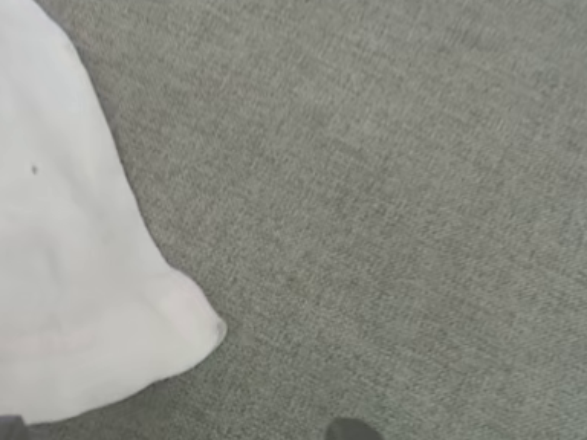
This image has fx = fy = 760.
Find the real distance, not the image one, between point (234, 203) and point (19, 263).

~5.8 cm

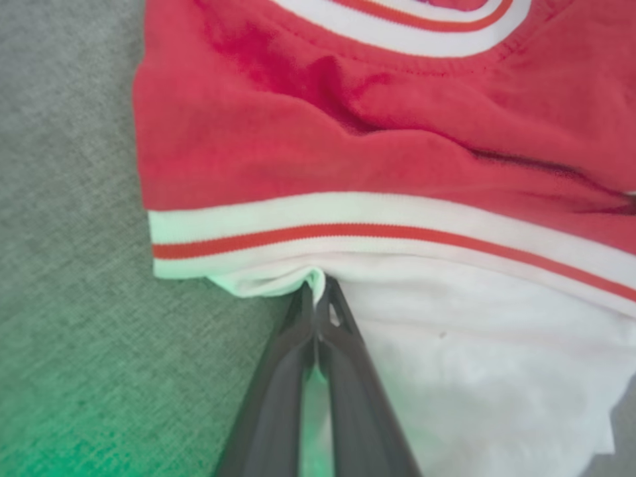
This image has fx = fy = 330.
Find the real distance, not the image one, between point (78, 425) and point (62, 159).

~6.0 cm

